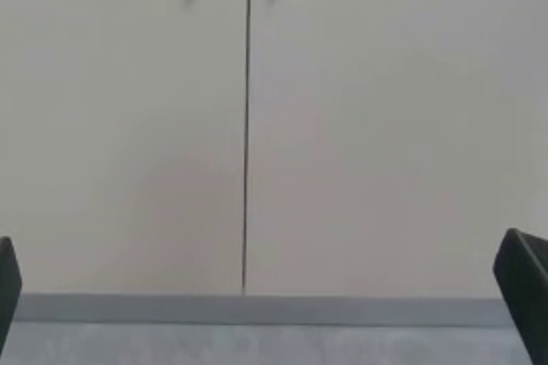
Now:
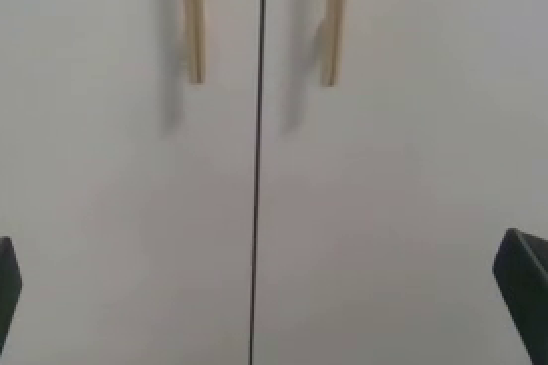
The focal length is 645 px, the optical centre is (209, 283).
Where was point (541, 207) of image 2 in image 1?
[440, 59]
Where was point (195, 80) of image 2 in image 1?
out of view
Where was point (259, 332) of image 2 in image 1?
[249, 168]
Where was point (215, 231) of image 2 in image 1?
[218, 79]
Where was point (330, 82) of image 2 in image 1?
out of view
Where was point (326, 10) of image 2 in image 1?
out of view
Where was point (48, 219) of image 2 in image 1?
[102, 70]
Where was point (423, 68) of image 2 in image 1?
out of view
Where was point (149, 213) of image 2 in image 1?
[173, 65]
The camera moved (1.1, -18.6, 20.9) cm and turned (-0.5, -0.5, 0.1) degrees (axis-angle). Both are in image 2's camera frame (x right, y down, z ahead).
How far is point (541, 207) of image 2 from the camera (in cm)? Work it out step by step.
Match in image 1: (440, 59)
Lens distortion: small
Without the rotation = (440, 59) rotated by (0.5, 0.5, -0.1) degrees = (447, 52)
Parallax in y = 52 - 207 = -155 px
Pixels from centre = 52 - 283 = -231 px
Depth = (focal length * move down - pixels from centre * move ahead) / parallax = (645 * (-18.6) - (-231) * 20.9) / (-155) = (-11997 - (-4827.9)) / (-155) = -7169.1 / (-155) = 46.3 cm
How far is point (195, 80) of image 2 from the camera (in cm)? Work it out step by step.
Match in image 1: out of view, so can't triangulate
Depth ~ 38.6 cm
